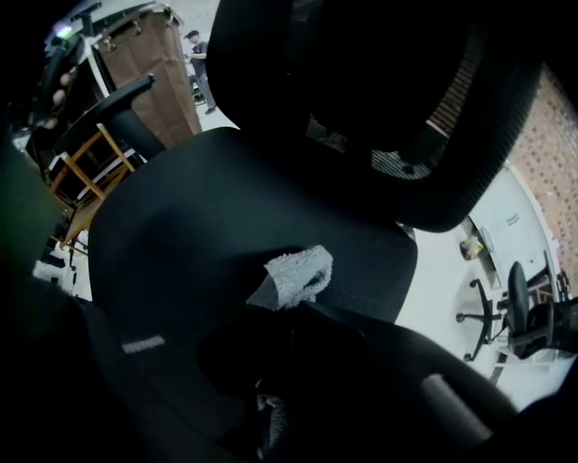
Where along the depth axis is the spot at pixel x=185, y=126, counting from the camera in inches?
19.3 inches
